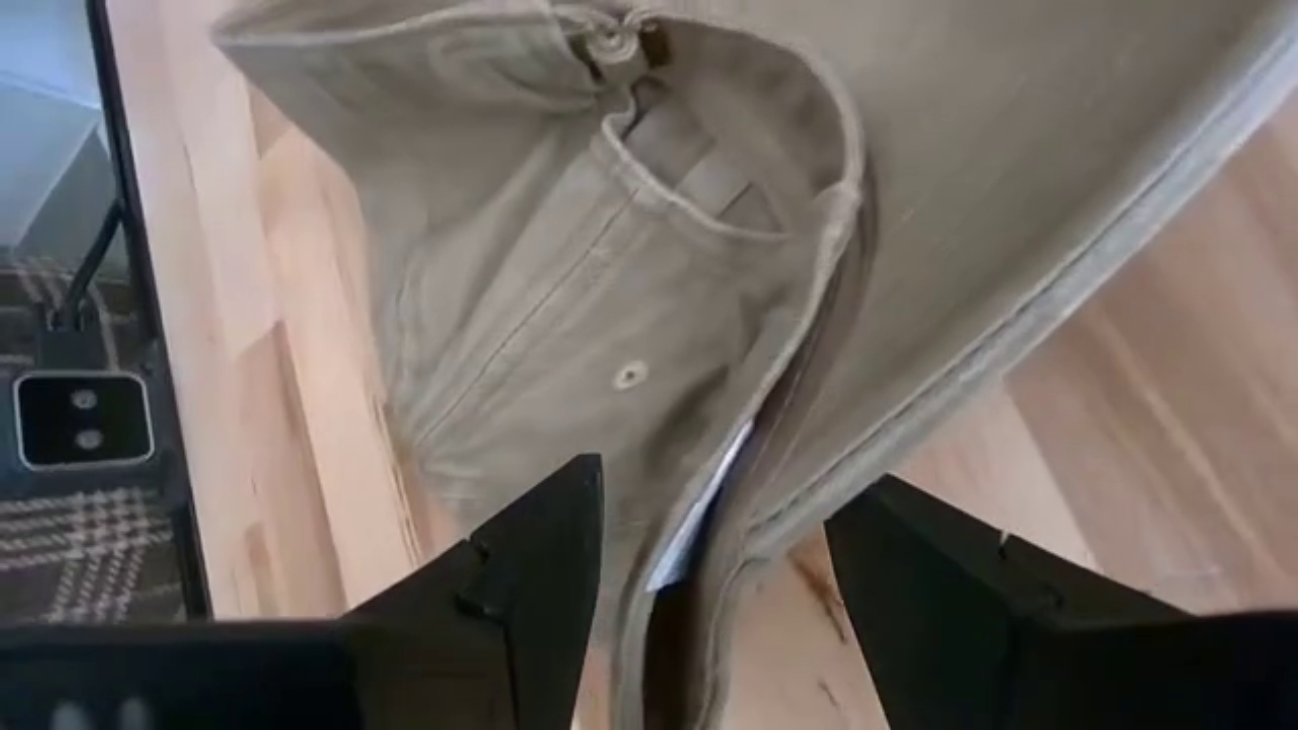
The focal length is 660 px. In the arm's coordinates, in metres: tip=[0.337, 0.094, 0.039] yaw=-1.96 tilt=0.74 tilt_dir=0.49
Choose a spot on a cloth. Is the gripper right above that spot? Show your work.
Cloth: at (88, 550)
Where the gripper would land: (724, 478)
Error right in the image ≈ -0.311 m
Error up in the image ≈ -0.049 m
Image right, in the arm's axes = (cos(yaw), sin(yaw)) = (cos(-1.96), sin(-1.96)) = (-0.379, -0.925)
Image up, in the arm's axes = (-sin(yaw), cos(yaw)) = (0.925, -0.379)
Move = error right × image right + error up × image up = -0.311 × (-0.379, -0.925) + (-0.049) × (0.925, -0.379) = (0.073, 0.306) m
Target = tip + move = (0.337, 0.094) + (0.073, 0.306) = (0.410, 0.400) m
Distance to move = √(0.073² + 0.306²) = 0.315 m
Lined up (within 0.02 m)? 0.315 ≥ 0.02, so no
